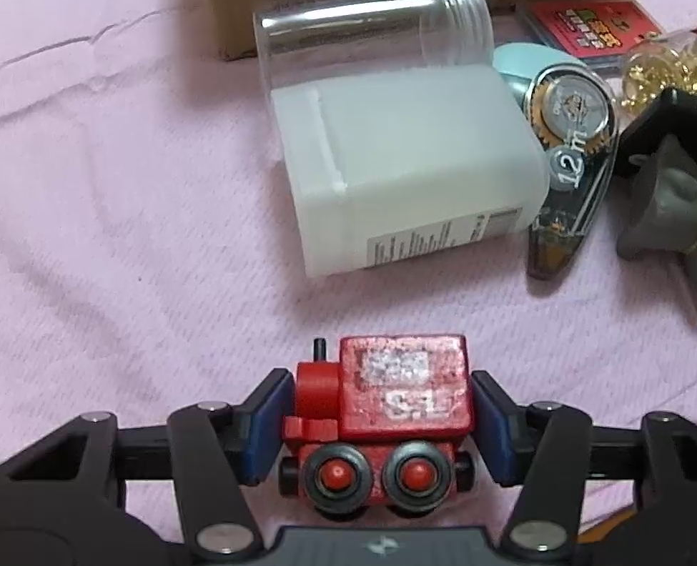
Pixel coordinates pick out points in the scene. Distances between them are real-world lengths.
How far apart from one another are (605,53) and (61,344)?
273 millimetres

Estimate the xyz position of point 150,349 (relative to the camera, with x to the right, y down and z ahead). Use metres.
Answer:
(-0.067, 0.023, 0.171)

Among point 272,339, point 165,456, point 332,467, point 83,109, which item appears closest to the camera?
point 165,456

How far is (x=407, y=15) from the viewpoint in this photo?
0.182 m

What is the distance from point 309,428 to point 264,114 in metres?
0.139

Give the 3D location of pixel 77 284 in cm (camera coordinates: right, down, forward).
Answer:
(-10.1, 0.2, 18.1)

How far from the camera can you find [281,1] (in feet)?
0.679

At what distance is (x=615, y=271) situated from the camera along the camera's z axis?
0.183m

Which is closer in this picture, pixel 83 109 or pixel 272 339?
pixel 272 339

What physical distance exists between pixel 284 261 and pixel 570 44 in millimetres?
175

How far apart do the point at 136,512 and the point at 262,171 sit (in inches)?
5.19

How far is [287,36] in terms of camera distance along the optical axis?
17.6cm

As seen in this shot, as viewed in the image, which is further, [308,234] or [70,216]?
[70,216]

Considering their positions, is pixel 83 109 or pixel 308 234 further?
pixel 83 109

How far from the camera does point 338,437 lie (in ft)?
0.426

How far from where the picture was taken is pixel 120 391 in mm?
164

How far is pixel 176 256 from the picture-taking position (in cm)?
18.6

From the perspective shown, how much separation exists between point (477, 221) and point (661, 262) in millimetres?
85

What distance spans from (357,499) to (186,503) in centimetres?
6.0

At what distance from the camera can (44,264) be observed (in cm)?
18.4

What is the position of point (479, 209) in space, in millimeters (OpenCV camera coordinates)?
(41, -23, 161)

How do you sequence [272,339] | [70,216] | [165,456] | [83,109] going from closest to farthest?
1. [165,456]
2. [272,339]
3. [70,216]
4. [83,109]

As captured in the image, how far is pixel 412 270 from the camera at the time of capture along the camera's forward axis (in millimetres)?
184
